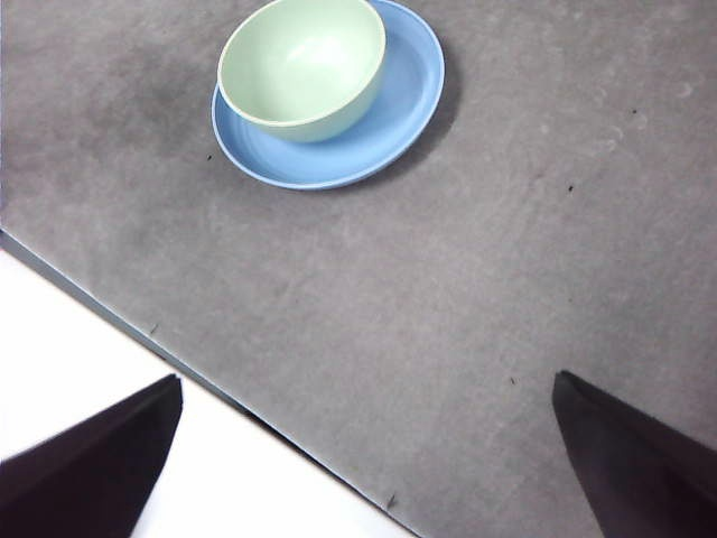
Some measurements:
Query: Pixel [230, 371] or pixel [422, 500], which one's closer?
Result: Pixel [422, 500]
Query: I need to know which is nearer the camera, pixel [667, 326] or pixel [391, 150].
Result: Pixel [667, 326]
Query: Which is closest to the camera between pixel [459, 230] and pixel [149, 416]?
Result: Pixel [149, 416]
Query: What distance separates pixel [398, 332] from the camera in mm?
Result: 351 mm
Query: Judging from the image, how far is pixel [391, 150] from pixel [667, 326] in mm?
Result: 229 mm
